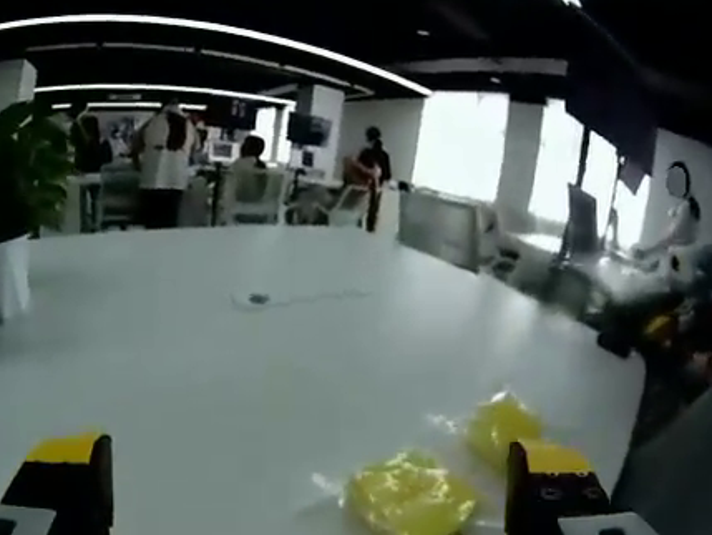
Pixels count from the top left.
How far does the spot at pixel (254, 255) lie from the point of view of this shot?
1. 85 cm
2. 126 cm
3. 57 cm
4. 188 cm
1.
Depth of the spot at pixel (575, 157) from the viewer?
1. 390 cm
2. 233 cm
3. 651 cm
1.
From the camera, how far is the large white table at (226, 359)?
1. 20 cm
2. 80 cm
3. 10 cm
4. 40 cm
4.
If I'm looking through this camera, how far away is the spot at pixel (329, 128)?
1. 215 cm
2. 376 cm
2.
